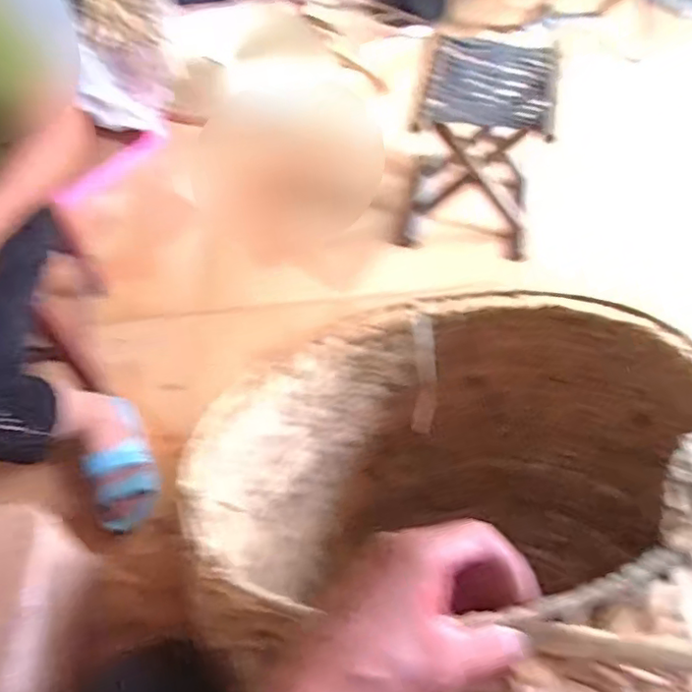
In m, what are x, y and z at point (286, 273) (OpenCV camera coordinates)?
(-0.128, -0.156, 1.273)

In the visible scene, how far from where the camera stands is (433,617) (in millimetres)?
307

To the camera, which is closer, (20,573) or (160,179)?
(20,573)

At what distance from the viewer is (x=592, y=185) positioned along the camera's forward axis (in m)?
1.95

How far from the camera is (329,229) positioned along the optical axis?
1269 mm

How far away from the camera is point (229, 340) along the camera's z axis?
1.20 m

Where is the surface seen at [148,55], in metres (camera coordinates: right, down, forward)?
(-0.433, -0.639, 1.299)

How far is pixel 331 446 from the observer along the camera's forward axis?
0.82m

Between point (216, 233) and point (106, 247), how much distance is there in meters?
0.24

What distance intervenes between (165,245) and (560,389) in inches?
36.41

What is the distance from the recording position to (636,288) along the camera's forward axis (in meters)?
2.02

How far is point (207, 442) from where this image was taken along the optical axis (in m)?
0.60

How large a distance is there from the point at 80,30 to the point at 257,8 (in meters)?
0.76

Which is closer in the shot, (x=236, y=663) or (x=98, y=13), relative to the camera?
(x=236, y=663)

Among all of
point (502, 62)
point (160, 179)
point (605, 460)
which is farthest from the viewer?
point (160, 179)

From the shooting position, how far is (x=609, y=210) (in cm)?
195.4

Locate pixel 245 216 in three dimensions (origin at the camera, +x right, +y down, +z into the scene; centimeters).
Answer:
(-22.6, -28.9, 132.2)

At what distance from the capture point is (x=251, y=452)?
71.5 cm

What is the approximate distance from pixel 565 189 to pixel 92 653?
6.245 feet

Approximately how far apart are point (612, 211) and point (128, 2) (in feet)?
5.07

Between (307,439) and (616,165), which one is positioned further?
(616,165)

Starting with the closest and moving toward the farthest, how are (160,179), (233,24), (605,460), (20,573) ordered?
(20,573) < (605,460) < (160,179) < (233,24)

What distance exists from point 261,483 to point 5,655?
12.69 inches
